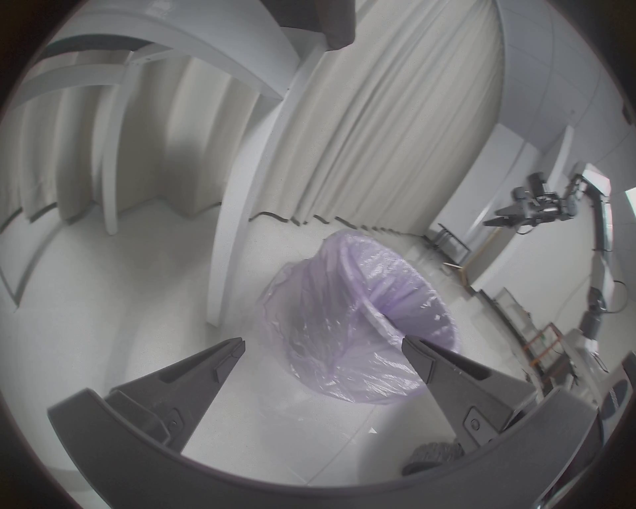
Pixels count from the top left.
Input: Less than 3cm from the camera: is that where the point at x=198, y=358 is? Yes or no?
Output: No
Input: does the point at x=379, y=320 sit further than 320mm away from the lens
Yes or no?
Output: No
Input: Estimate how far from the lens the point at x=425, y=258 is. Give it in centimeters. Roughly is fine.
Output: That's 169cm.
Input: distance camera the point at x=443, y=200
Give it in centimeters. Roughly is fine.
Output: About 207cm.
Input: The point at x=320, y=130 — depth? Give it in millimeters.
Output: Approximately 512mm.
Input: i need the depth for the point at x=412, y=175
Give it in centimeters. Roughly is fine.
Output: Maybe 111cm.
